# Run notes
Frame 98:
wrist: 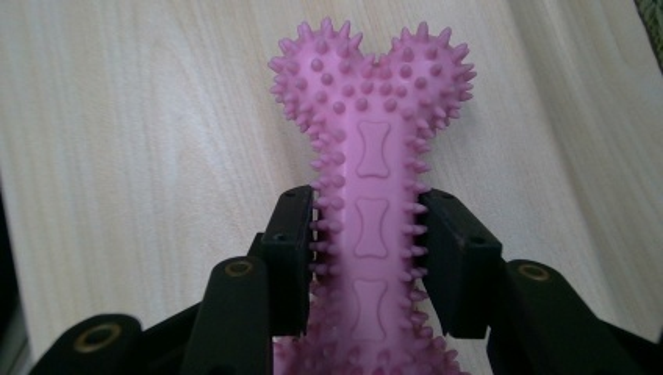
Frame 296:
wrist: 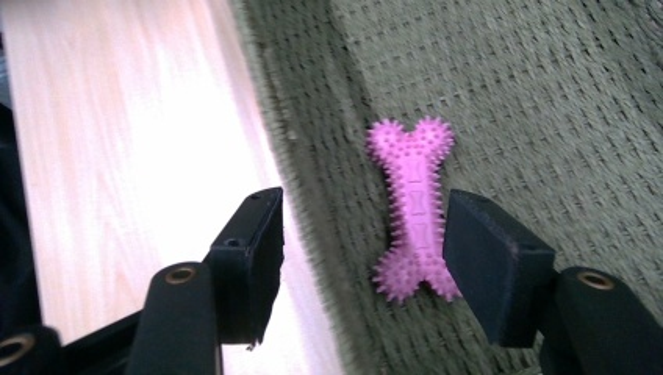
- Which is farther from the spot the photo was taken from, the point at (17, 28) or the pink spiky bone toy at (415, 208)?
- The point at (17, 28)
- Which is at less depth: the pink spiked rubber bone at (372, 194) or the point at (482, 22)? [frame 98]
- The pink spiked rubber bone at (372, 194)
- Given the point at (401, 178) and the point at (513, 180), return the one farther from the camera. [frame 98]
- The point at (513, 180)
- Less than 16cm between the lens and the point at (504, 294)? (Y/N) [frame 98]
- Y
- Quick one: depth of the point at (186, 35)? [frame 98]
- Around 13cm
